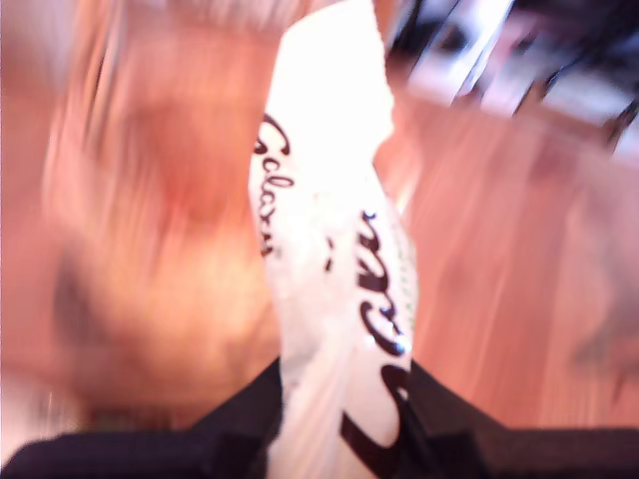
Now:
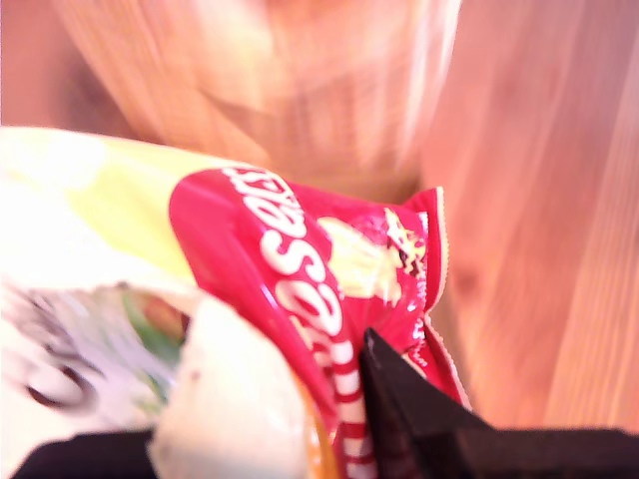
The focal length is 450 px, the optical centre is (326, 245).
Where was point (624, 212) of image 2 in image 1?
[569, 406]
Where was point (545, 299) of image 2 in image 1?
out of view
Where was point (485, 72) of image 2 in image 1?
[434, 274]
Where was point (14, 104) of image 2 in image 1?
[22, 302]
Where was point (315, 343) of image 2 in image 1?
moved
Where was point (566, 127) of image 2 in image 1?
[508, 324]
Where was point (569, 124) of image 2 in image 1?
[511, 321]
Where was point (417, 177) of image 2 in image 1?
hidden
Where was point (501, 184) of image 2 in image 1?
[452, 377]
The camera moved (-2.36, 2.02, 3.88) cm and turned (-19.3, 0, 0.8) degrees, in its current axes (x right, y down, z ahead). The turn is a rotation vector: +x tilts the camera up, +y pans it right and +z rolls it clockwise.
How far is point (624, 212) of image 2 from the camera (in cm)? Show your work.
In image 1: (569, 406)
Lens distortion: small
Corrected for the turn = (569, 406) rotated by (19.3, 0, -0.8) degrees = (556, 245)
Shift in x = 556 - 624 = -68 px
Pixels from centre = 556 - 326 = 230 px
Depth = (focal length * move right - pixels from centre * move ahead) / shift = (450 * (-2.36) - 230 * 3.88) / (-68) = (-1062 - 892.4) / (-68) = -1954.4 / (-68) = 28.7 cm
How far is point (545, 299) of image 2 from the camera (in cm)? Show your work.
In image 1: out of view, so can't triangulate
Depth by eye ~ 26.4 cm
